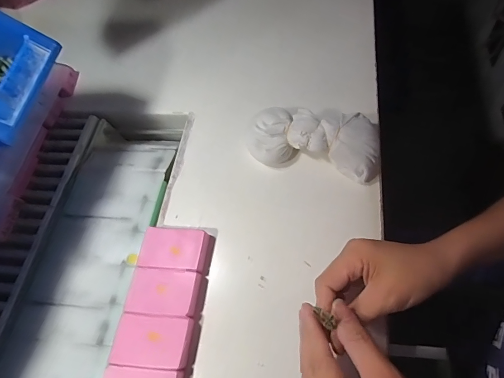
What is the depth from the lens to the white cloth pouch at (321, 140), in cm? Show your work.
Opposite edges: (249, 127), (380, 152)
Actual size across the line of sight ~ 16.2 cm
Size in the image = sqrt((380 - 249)**2 + (152 - 127)**2) = 133 px
Focal length ~ 340 px
Depth = focal length * actual size / size in the image = 340 * 16.2 / 133 = 41.4 cm
